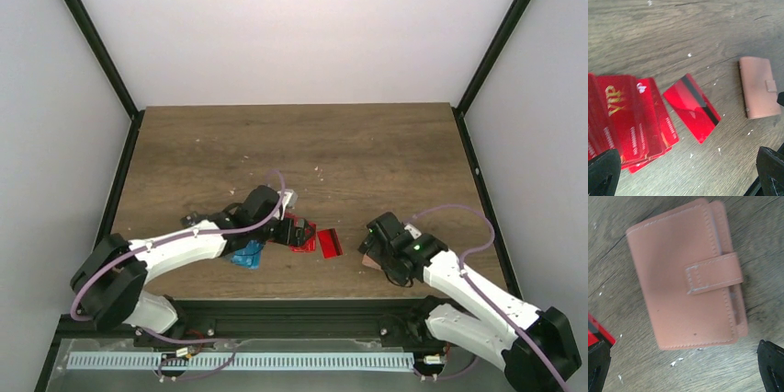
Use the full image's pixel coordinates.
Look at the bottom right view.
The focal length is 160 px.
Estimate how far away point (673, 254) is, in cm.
11.9
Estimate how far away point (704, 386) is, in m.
0.153
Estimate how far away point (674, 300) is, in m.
0.125
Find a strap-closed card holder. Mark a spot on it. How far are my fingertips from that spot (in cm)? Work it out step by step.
Where the fingertips would meet: at (683, 351), depth ≈ 9.5 cm
Strap-closed card holder: at (682, 277), depth ≈ 11.9 cm
Ahead = object depth - fingertip depth = 11.9 - 9.5 = 2.4 cm
Right of the fingertips ≈ -0.1 cm
Down from the fingertips ≈ -4.6 cm
Straight-line distance = √(ahead² + right² + down²) = √(2.4² + (-0.1)² + (-4.6)²) = 5.2 cm
